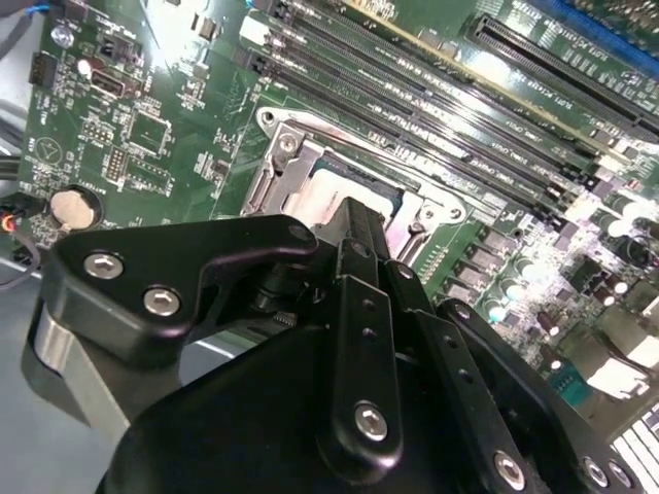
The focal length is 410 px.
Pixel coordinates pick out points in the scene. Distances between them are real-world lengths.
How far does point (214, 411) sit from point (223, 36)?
0.495 ft

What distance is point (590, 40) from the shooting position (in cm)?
15.7

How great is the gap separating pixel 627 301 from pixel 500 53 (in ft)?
0.458

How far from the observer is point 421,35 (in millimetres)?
160

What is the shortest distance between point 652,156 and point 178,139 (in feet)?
0.685

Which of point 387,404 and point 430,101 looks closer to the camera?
point 387,404

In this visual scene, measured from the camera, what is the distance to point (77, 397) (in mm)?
72

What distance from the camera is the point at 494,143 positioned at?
17.5 centimetres

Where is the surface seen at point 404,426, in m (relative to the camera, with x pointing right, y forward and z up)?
(0.014, 0.076, -0.034)

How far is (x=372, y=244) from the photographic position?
14.5 centimetres

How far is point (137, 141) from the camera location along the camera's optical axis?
7.19 inches

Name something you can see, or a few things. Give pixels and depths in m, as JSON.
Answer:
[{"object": "cpu", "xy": [336, 189], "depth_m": 0.180}]

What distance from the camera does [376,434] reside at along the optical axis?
2.49 inches

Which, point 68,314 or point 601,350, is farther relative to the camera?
point 601,350

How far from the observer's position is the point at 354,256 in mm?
121

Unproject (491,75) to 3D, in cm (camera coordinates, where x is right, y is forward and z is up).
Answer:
(6.7, 16.5, 6.8)

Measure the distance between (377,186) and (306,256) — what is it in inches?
3.15

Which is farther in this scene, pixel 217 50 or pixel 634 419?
pixel 634 419
